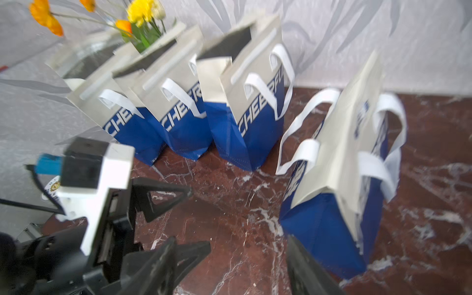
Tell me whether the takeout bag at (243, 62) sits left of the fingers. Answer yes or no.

No.

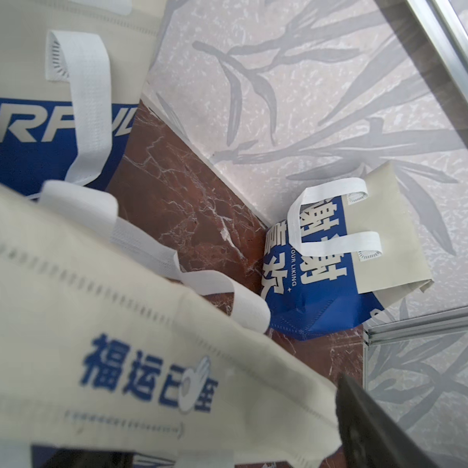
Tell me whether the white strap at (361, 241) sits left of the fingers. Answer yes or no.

No.

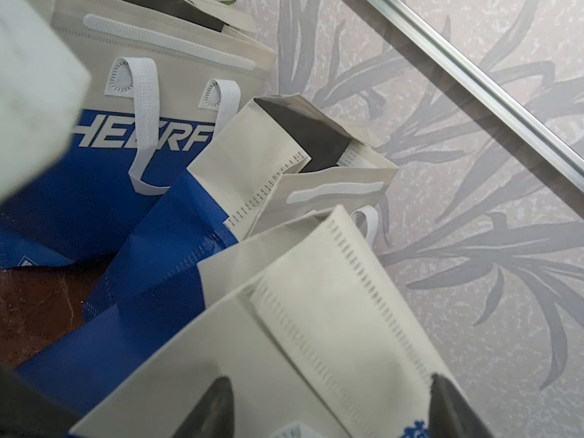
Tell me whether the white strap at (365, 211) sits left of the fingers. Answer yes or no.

No.

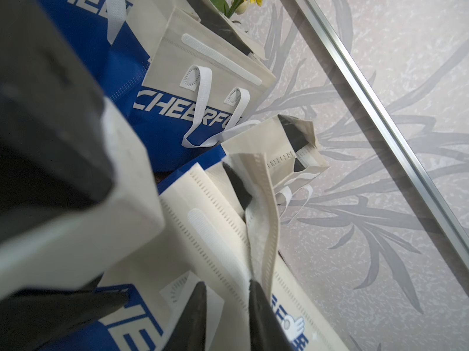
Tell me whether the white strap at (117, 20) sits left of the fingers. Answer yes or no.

Yes.

